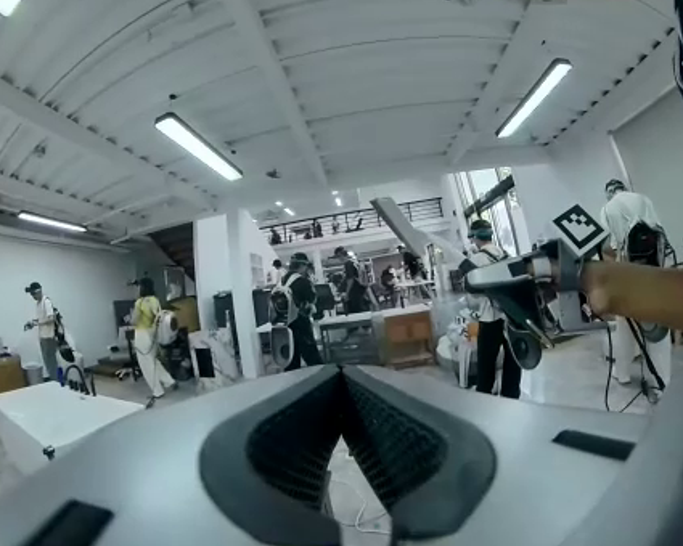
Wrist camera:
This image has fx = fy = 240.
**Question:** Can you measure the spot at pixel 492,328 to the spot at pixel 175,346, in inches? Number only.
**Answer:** 183.2

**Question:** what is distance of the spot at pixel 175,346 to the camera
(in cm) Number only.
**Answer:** 376.8

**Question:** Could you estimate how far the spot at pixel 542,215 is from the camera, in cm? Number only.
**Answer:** 388.8

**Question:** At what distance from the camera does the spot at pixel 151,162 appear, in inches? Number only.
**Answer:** 92.8

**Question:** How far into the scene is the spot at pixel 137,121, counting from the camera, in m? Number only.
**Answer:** 1.614

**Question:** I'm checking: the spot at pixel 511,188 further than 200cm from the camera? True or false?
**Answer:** True.

